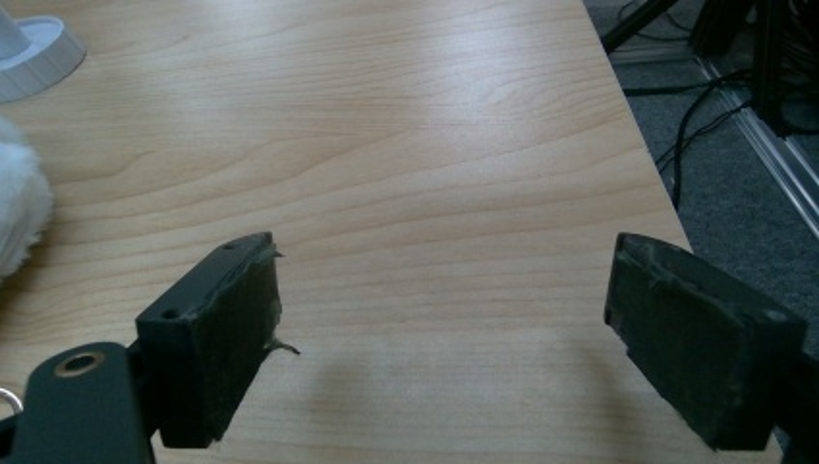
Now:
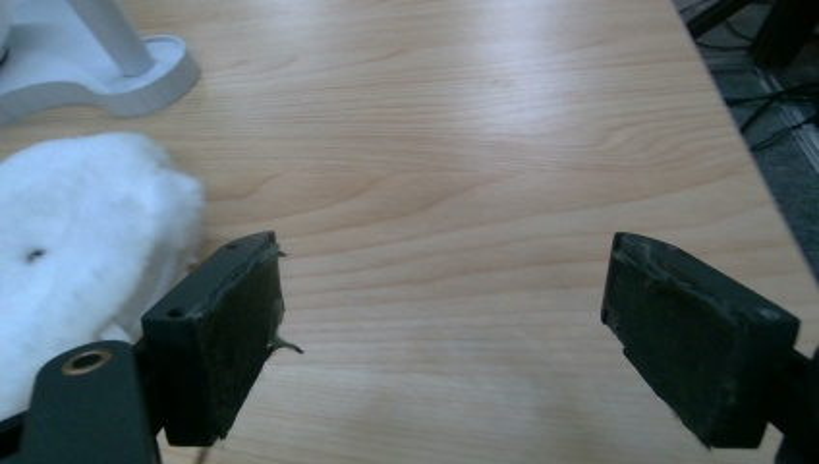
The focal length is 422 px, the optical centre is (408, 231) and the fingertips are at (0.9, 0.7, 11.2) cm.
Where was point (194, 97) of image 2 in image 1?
[74, 80]
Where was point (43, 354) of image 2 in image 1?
out of view
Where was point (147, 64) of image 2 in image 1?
[21, 47]
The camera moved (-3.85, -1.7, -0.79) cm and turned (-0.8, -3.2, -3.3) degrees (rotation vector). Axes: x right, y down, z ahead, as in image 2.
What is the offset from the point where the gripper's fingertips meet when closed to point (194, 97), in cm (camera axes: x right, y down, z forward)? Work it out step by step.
Same point in image 1: (74, 80)
Lens distortion: small
With the camera's turn undone = (74, 80) rotated by (0.8, 3.2, 3.3) degrees = (118, 62)
Disparity in x = 118 - 194 = -76 px
Pixels from centre = 118 - 408 = -290 px
Depth = (focal length * move right - pixels from centre * move ahead) / disparity = (422 * (-3.85) - (-290) * (-0.79)) / (-76) = (-1624.7 - 229.1) / (-76) = -1853.8 / (-76) = 24.4 cm
Right of the camera: about -12.6 cm
Down from the camera: about -7.8 cm
From the fingertips = (right, down, depth) - fingertips = (-12.6, -7.8, 24.4) - (0.9, 0.7, 11.2) = (-13.5, -8.5, 13.2) cm
Is that point where the fingertips would close? no
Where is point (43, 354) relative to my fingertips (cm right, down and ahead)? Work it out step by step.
Same point in image 1: out of view, so can't triangulate
Depth by eye: about 12.0 cm
Right of the camera = (x - centre x) * depth / focal length = (43 - 408) * 12.0 / 422 = -10.4 cm
Down from the camera = (y - centre y) * depth / focal length = (354 - 231) * 12.0 / 422 = 3.5 cm
From the fingertips = (right, down, depth) - fingertips = (-10.4, 3.5, 12.0) - (0.9, 0.7, 11.2) = (-11.3, 2.8, 0.8) cm
Is that point where the fingertips would close? no
